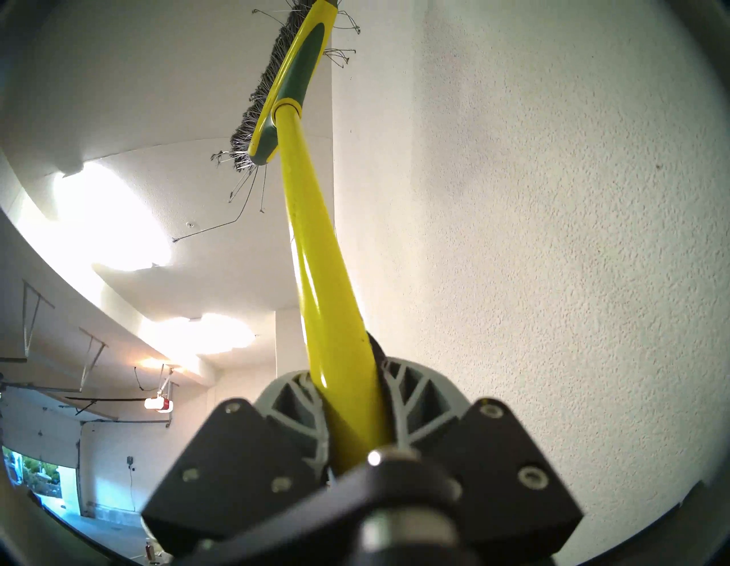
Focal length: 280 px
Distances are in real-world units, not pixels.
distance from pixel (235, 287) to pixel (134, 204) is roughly 1.5 m
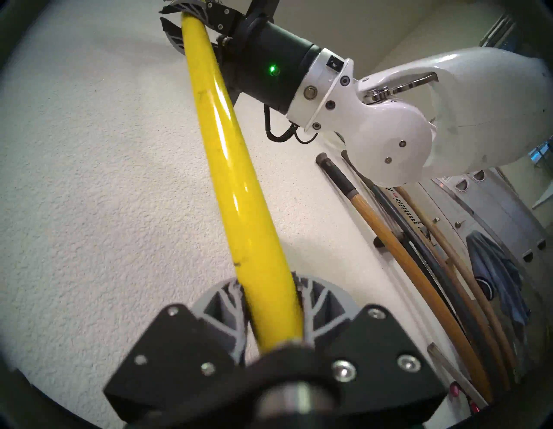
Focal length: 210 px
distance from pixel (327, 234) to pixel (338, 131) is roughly 0.3 m
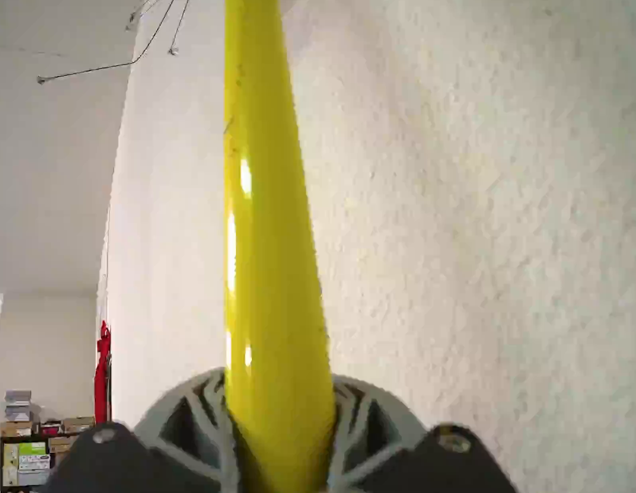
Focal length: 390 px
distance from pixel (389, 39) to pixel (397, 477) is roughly 0.2 m
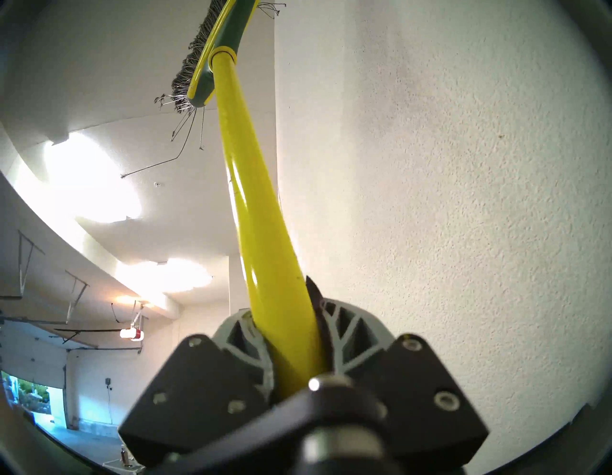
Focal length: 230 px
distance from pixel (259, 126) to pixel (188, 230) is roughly 1.9 m
